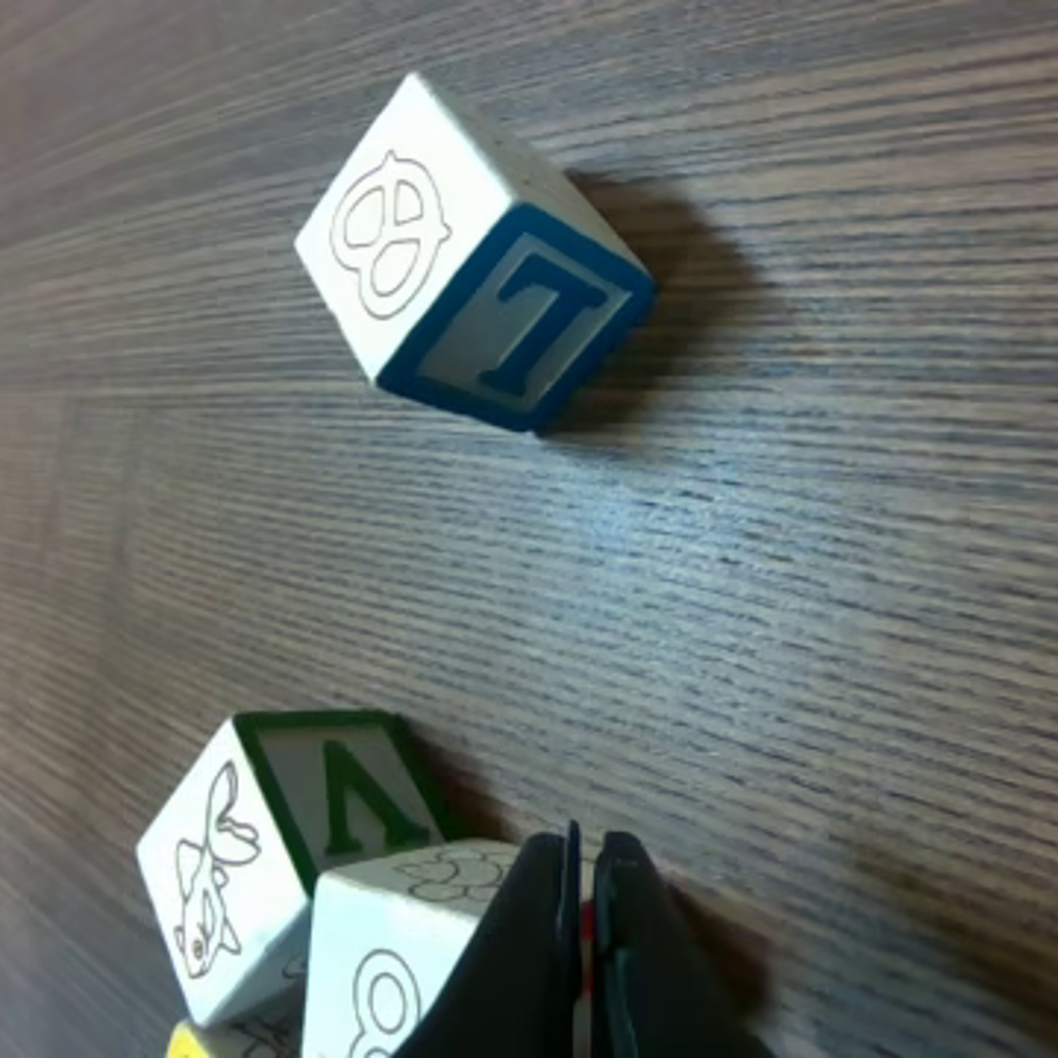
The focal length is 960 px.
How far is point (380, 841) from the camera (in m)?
0.13
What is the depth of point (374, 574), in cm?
15.8
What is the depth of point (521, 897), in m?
0.08
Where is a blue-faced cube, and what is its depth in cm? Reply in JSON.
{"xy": [486, 289], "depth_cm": 11.4}
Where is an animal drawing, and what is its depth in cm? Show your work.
Position in the image: (230, 841)
Edges: (213, 963), (220, 775)
Apparent size = sqrt((220 - 213)**2 + (963 - 775)**2) = 188 px
Physical size ~ 2.4 cm
Distance from the camera = focal length * physical size / apparent size = 960 * 2.4 / 188 = 12.3 cm
